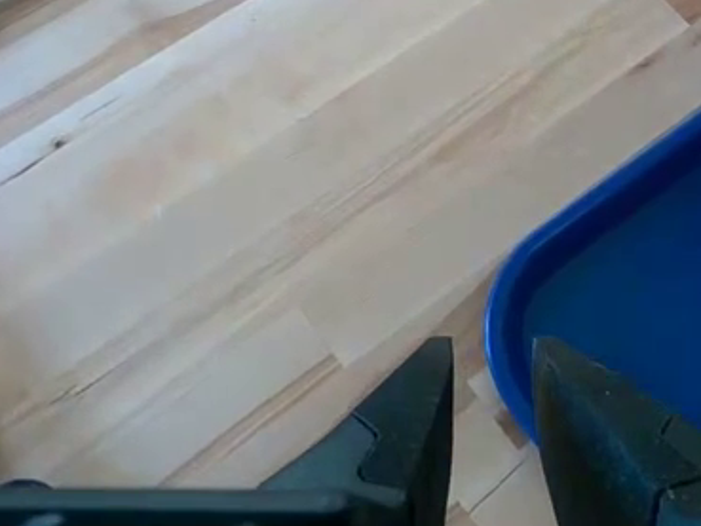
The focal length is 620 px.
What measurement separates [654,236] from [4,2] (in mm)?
419

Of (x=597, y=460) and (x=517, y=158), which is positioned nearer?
(x=597, y=460)

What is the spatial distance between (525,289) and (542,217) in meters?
0.05

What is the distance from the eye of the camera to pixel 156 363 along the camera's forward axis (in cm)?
34.7

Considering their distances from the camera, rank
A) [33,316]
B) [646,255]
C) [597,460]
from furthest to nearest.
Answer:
[33,316], [646,255], [597,460]

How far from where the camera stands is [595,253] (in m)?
0.33

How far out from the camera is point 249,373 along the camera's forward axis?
339mm

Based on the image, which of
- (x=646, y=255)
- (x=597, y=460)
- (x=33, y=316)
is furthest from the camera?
(x=33, y=316)

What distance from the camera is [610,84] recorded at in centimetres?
35.5

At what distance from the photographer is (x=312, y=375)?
0.34 metres

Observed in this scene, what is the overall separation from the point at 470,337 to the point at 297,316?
0.311 ft

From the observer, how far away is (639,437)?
0.214 feet

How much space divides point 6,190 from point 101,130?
62mm

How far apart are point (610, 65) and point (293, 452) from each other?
0.29 m

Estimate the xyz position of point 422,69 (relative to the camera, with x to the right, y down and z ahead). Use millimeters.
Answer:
(44, -118, 371)

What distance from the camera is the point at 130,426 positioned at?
340 mm

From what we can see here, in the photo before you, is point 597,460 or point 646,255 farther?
point 646,255

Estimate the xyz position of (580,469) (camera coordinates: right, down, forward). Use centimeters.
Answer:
(3.0, 2.7, 7.6)

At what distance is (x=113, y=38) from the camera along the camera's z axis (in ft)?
1.31

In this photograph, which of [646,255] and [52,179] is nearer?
[646,255]

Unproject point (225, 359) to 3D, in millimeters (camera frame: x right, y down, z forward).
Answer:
(-65, 52, 343)

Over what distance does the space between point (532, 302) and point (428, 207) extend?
0.08 meters

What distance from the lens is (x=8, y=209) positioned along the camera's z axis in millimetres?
378
